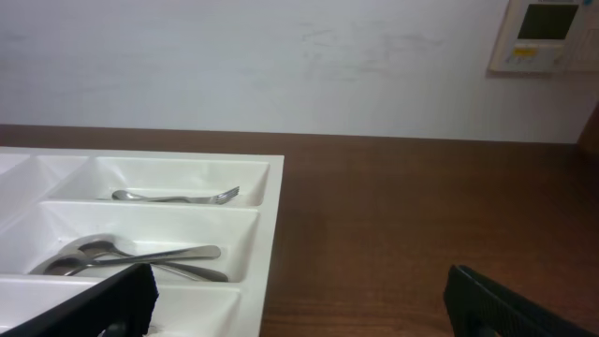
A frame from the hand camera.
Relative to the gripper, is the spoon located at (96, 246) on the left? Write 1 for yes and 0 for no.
1
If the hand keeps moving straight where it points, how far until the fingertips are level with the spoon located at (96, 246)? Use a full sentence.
The along-axis distance from the fingertips to the spoon located at (96, 246) works out to 18.5 centimetres.
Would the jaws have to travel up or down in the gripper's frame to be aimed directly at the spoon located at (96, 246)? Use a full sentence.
In the gripper's frame, the vertical direction toward the spoon located at (96, 246) is down.
